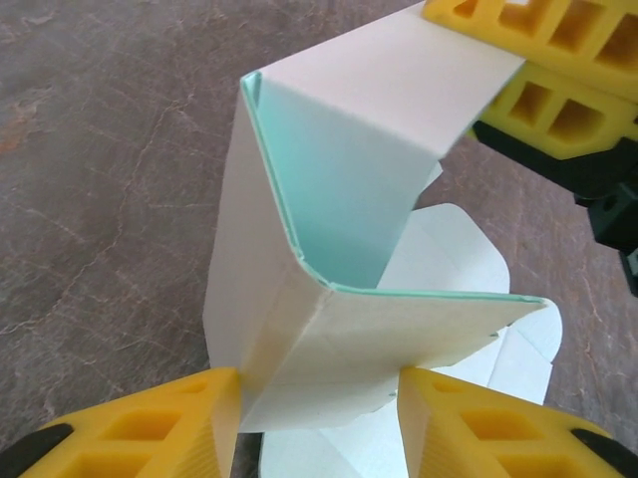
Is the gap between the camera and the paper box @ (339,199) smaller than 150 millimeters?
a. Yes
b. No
a
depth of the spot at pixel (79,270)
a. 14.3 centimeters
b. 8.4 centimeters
a
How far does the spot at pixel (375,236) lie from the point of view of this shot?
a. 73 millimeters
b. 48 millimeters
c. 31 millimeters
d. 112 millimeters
a
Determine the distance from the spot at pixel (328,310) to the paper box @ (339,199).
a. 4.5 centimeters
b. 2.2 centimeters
b
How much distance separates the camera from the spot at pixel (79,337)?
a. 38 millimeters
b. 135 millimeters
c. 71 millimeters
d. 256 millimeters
b
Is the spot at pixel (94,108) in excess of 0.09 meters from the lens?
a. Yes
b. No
a
